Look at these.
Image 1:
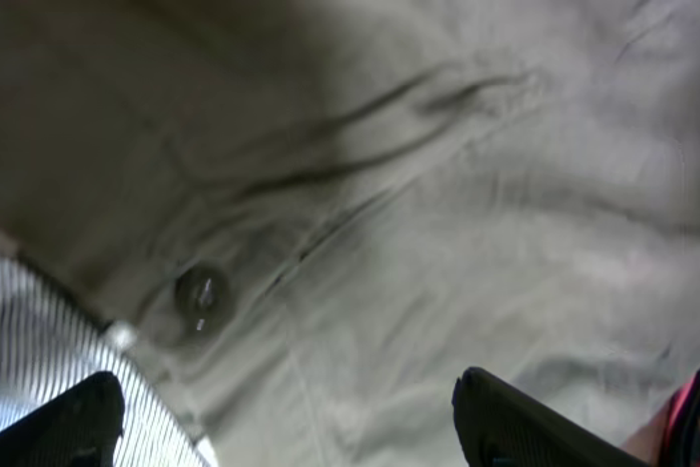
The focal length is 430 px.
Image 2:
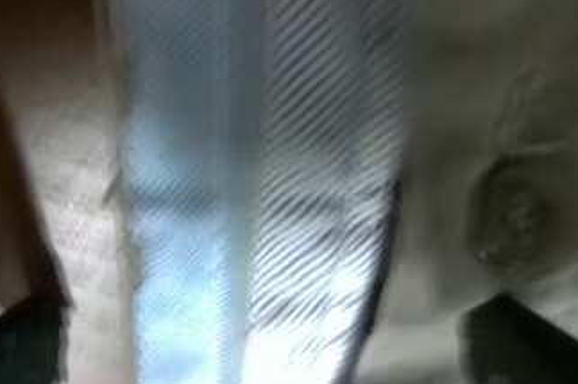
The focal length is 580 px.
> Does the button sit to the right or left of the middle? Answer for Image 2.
right
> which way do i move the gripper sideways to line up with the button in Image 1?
left
